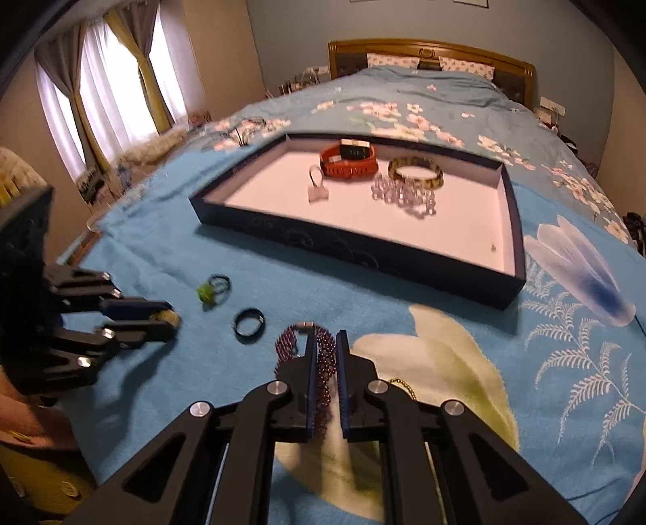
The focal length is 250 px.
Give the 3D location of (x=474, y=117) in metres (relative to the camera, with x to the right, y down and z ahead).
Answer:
(0.624, -0.676, 0.723)

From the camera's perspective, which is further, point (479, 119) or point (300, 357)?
point (479, 119)

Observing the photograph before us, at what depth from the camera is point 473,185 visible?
8.84 inches

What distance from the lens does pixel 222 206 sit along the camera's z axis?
0.655ft

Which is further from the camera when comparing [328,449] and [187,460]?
[328,449]

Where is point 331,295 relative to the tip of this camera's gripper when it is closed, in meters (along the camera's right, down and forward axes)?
(0.003, -0.027, 0.032)

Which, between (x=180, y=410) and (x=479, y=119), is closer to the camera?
(x=180, y=410)

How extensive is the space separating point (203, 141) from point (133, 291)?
0.90 m

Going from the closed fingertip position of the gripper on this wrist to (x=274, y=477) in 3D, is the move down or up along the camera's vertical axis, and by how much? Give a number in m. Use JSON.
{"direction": "down", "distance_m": 0.062}

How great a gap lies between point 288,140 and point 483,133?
2.369 feet

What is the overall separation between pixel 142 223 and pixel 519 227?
0.43 m

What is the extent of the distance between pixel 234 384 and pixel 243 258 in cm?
10.5

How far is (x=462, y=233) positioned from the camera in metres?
0.18

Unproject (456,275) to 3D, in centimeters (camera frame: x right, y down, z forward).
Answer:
(7.9, -0.3, 13.4)

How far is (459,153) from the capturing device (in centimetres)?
22.6

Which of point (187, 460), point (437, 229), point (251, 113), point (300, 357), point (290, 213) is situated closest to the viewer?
point (187, 460)

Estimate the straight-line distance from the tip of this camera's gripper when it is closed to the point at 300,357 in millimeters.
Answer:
32

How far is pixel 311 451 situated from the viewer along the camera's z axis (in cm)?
10.2

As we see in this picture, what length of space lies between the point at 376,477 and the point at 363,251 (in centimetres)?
13.4

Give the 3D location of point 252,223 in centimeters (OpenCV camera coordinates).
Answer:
(-6.0, -4.7, 19.7)

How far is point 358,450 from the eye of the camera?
0.10 m

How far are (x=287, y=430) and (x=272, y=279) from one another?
0.406 feet

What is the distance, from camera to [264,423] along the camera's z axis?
0.201 ft

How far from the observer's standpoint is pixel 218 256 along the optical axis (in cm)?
20.3

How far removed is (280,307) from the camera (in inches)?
6.31

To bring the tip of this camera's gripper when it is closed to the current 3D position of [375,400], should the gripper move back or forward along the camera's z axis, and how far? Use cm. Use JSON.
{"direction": "back", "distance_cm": 5.6}

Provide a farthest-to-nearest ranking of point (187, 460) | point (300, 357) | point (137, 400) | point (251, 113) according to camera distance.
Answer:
point (251, 113) → point (137, 400) → point (300, 357) → point (187, 460)
